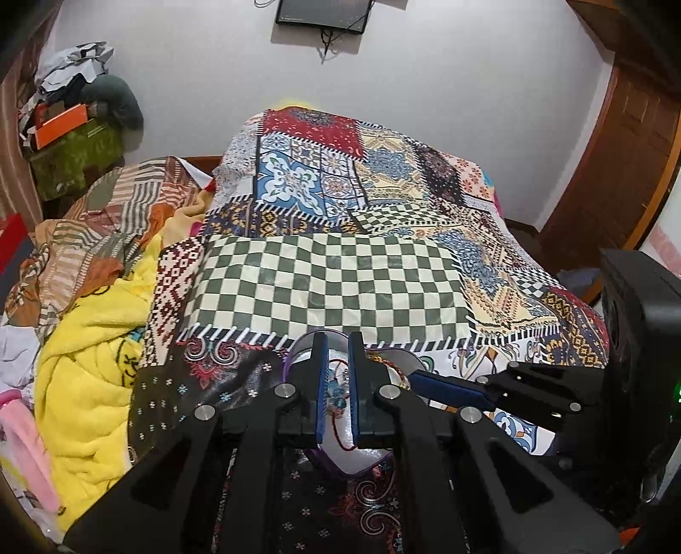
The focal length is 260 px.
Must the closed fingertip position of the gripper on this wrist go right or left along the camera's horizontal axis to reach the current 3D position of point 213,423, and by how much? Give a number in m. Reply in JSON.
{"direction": "left", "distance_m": 0.036}

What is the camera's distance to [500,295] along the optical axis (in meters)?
0.27

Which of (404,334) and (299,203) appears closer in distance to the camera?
(404,334)

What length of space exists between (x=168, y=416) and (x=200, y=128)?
4.582 feet

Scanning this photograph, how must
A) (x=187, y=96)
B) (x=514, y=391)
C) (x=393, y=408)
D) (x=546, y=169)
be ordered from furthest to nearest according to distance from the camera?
(x=546, y=169) → (x=187, y=96) → (x=514, y=391) → (x=393, y=408)

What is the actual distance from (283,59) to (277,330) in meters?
1.27

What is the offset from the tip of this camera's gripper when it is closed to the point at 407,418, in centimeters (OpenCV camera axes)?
(1.9, 0.6, -6.6)

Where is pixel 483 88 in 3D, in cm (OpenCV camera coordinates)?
(80.4, -105.5, 103.6)

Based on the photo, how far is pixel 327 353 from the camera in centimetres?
10.4

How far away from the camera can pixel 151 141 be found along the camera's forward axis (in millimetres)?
1012

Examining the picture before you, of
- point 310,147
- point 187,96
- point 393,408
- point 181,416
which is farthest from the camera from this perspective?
point 187,96

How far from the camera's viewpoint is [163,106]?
0.89 metres

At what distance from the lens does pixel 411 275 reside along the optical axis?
0.785 feet

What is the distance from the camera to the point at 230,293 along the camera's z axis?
0.19 m

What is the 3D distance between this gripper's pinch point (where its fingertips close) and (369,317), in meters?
0.09

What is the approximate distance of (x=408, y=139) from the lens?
0.67m

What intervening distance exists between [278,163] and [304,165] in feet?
0.21

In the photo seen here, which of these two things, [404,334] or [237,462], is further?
[404,334]

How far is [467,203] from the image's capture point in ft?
2.01

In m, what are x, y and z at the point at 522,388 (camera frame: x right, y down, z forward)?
(0.100, 0.063, 0.110)

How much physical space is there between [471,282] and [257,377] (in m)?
0.23

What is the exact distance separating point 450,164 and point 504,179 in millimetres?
1256

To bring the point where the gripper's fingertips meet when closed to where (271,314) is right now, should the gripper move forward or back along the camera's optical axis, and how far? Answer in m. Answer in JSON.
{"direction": "forward", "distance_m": 0.065}

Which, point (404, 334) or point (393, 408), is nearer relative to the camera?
point (393, 408)

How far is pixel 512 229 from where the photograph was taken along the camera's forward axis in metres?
1.85

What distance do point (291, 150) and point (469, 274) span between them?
1.249 feet

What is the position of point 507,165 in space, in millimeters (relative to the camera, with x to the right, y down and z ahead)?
(1148, -759, 1437)
